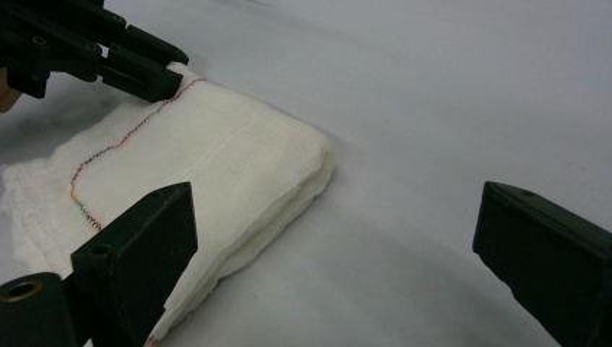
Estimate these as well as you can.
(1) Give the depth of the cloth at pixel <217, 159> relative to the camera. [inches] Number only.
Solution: 6.1
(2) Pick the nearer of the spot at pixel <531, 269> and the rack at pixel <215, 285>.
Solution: Can't see any rack.
